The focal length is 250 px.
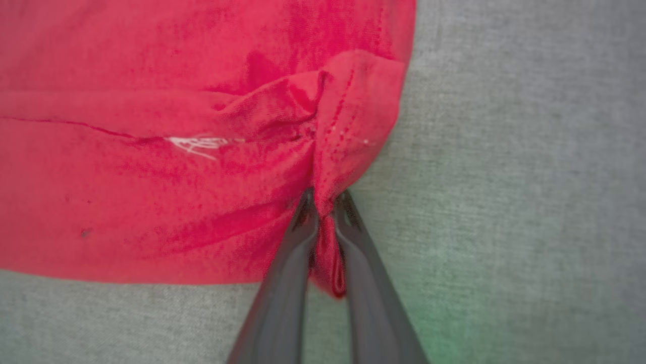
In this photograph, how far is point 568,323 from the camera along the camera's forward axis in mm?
89

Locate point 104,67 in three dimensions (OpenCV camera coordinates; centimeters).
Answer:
(-9.0, -4.6, 9.8)

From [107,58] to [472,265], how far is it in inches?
6.52

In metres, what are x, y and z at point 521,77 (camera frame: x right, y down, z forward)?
(0.074, -0.038, 0.088)

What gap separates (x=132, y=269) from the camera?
0.303 ft

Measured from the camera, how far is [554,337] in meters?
0.089

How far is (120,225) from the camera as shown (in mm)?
95

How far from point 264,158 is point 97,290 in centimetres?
8.9

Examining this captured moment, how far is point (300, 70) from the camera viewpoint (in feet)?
0.299

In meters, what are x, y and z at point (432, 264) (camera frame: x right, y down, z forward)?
(0.041, 0.031, 0.089)

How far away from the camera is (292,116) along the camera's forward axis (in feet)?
0.284

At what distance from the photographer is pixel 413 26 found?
90mm

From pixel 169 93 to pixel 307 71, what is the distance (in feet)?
0.173

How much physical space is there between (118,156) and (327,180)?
0.086 m

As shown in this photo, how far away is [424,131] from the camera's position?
0.089m

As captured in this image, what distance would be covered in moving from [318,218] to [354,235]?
15 mm

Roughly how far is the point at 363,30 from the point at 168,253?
11.0 centimetres

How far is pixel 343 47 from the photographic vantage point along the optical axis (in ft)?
0.295
